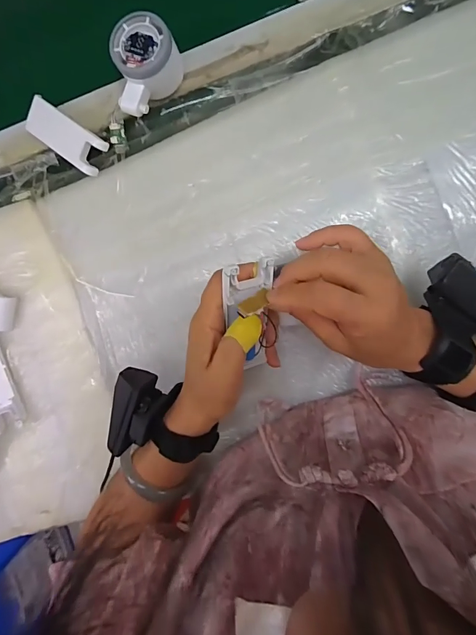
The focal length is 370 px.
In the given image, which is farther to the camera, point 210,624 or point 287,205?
point 287,205

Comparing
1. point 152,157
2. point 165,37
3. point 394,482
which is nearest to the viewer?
point 394,482

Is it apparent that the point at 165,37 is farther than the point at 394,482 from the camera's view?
Yes

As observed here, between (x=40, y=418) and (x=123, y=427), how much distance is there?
0.152 m

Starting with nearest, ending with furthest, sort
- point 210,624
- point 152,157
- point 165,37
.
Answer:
point 210,624 → point 165,37 → point 152,157

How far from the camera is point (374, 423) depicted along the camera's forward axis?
317 millimetres

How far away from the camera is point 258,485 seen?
11.99 inches

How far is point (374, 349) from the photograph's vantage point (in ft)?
0.890

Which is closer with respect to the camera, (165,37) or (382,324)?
(382,324)

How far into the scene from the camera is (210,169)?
14.50 inches

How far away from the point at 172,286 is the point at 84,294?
3.85 inches

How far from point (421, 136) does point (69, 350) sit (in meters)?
0.412

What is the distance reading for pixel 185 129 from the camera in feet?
1.202

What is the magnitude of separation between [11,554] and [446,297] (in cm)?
70.4

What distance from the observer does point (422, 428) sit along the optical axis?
0.286 meters

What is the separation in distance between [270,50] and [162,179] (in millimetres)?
168

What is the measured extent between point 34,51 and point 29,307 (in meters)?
0.670

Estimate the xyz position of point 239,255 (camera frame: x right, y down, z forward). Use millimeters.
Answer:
(1, -65, 376)

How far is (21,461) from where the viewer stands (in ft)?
1.385

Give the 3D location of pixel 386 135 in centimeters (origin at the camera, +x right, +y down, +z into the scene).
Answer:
(13.8, -17.0, 33.3)

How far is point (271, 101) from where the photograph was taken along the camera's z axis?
348mm

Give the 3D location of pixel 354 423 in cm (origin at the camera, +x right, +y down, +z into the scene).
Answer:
(9.8, 8.7, 32.4)

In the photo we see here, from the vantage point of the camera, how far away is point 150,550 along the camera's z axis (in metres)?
0.303
